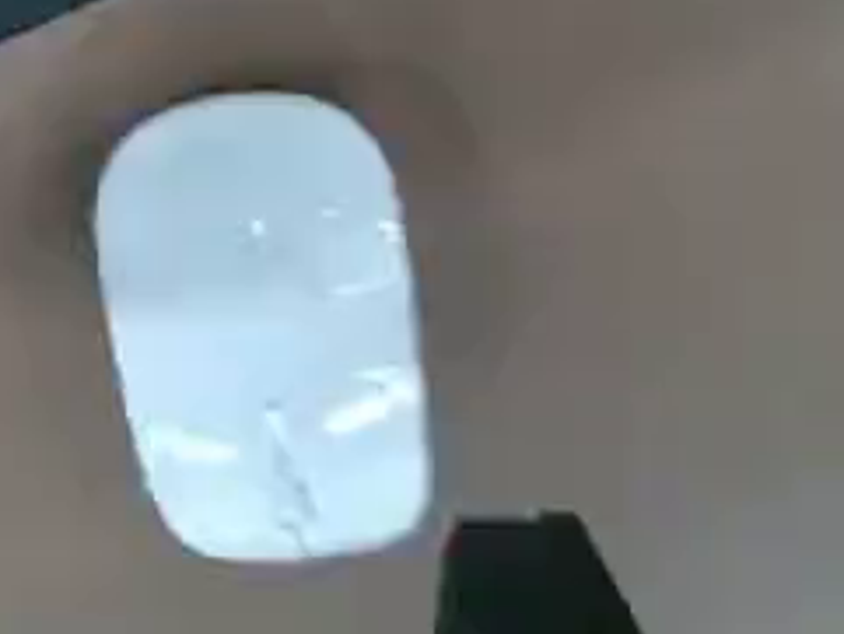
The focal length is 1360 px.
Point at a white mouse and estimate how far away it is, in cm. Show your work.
Position in the image: (250, 211)
Edge pixels: (112, 347), (411, 307)
Size in pixels = √((411 − 112)² + (347 − 307)²) = 302 px
True size ≈ 5.8 cm
Depth = focal length × true size / size in pixels = 1360 × 5.8 / 302 = 26.1 cm
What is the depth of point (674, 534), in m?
0.302
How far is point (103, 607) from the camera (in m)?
0.320
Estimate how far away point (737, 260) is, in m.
0.271
